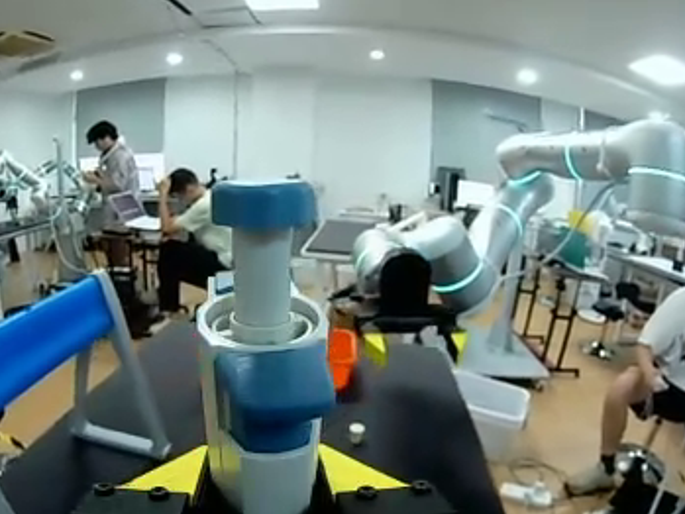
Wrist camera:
please estimate depth for point (x=360, y=95)
Tell me briefly. Point (x=360, y=95) appears at a camera distance of 5.27 metres.
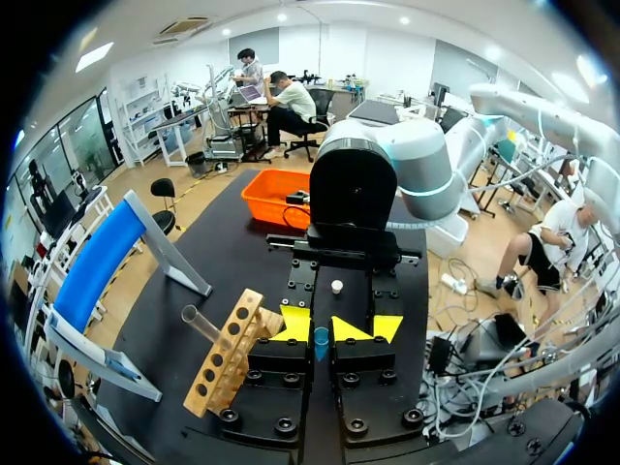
please estimate depth for the rack at (x=227, y=359)
Tell me briefly. The rack at (x=227, y=359) appears at a camera distance of 0.25 metres.
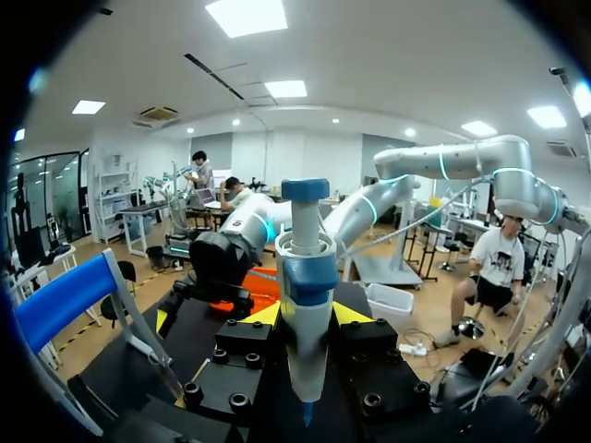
please estimate depth for point (x=303, y=88)
Tell me briefly. Point (x=303, y=88) appears at a camera distance of 2.43 metres.
